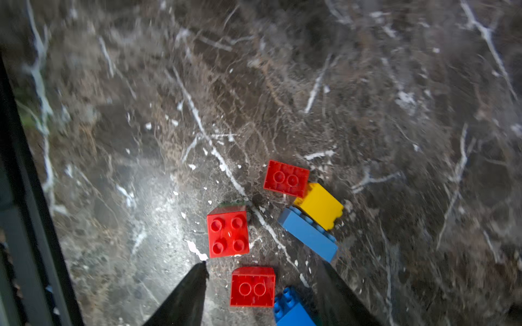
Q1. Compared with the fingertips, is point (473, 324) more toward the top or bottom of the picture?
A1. bottom

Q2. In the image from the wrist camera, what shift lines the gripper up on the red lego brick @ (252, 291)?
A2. 0.007 m to the left / 0.115 m down

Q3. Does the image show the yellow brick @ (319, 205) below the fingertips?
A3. nope

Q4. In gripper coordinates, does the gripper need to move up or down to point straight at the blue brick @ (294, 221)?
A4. down

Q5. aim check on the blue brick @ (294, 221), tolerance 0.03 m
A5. nope

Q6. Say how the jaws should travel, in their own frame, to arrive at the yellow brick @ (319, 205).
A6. 0.066 m to the right / 0.036 m down / 0.099 m forward

